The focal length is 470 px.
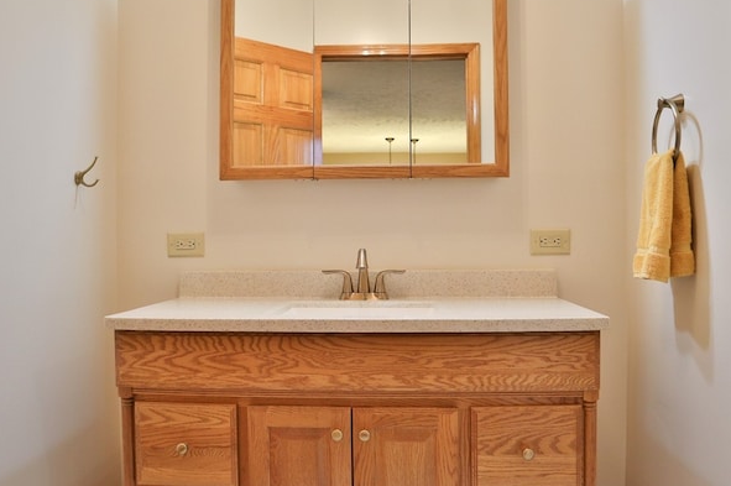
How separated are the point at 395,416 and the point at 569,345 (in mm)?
422

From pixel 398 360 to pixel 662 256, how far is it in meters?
0.68

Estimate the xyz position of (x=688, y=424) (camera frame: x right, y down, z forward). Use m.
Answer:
(0.81, 0.46, 1.19)

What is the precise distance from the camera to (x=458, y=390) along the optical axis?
1068 millimetres

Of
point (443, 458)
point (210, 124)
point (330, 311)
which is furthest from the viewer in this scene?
point (210, 124)

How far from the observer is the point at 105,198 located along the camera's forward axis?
1.59 metres

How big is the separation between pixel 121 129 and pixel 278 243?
2.24 ft

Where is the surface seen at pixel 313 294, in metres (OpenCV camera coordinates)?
(-0.17, 0.17, 1.57)

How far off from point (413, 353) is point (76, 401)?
1066 mm

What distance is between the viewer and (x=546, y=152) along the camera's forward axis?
1586 millimetres

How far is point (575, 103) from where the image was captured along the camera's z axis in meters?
1.58

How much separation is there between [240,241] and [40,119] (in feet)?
2.16

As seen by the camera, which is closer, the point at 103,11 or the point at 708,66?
the point at 708,66

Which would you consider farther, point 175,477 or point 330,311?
point 330,311

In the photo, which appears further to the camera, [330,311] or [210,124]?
[210,124]

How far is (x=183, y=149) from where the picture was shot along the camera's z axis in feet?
5.39

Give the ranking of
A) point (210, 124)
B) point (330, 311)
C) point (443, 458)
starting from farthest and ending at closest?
point (210, 124)
point (330, 311)
point (443, 458)

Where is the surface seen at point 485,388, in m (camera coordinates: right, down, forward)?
(0.27, 0.33, 1.07)

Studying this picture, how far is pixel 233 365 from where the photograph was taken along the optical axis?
3.58 ft

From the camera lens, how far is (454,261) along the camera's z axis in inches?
62.8

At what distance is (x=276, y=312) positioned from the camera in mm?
1234

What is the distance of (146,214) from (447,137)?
1062 millimetres

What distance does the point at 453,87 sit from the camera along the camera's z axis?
1.56 m
